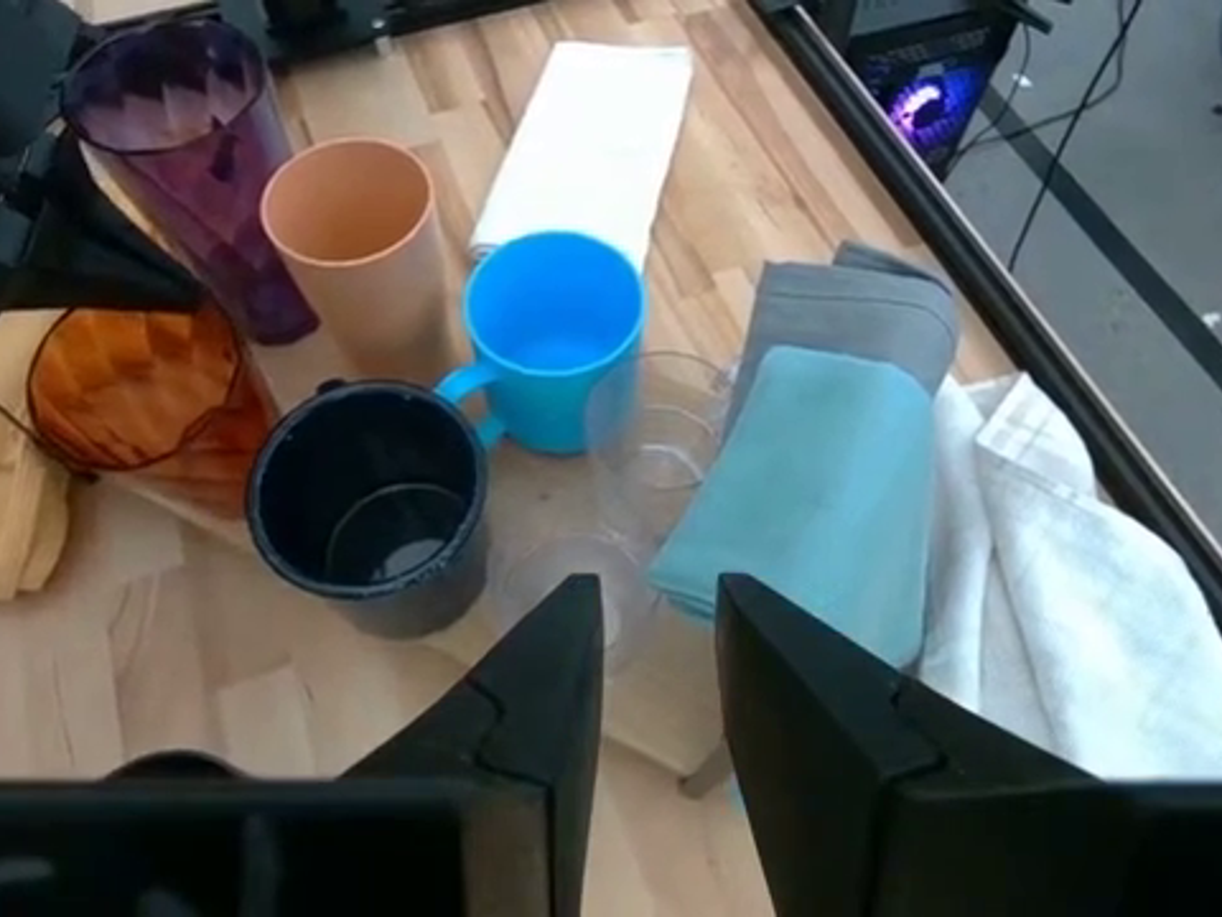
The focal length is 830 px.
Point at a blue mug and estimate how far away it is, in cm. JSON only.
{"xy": [556, 289], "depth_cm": 44.2}
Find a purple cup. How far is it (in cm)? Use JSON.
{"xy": [171, 113], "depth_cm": 39.0}
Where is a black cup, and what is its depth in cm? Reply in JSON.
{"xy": [370, 469], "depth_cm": 43.1}
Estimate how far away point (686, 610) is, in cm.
31.3
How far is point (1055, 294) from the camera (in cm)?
169.0
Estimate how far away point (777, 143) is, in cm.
63.7
